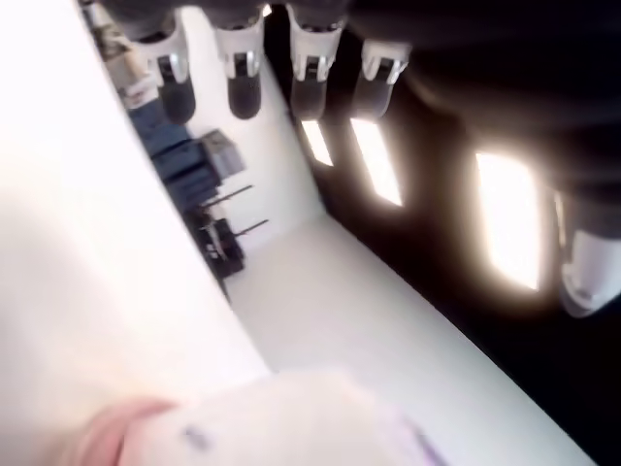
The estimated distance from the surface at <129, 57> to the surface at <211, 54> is 1.36 meters.
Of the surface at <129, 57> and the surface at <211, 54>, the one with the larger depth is the surface at <211, 54>.
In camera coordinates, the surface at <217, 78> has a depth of 5.87 meters.
